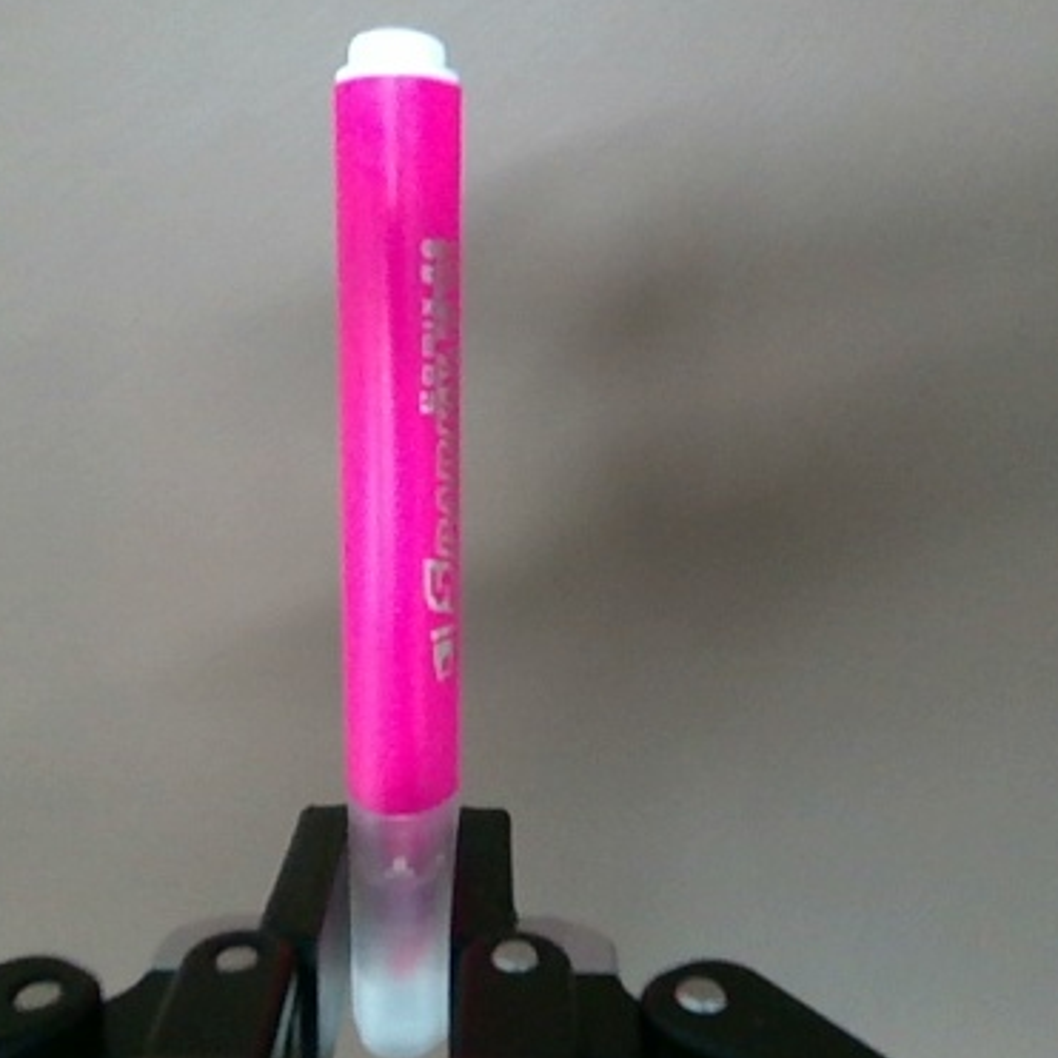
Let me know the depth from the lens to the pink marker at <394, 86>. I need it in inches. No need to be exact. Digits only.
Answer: 4
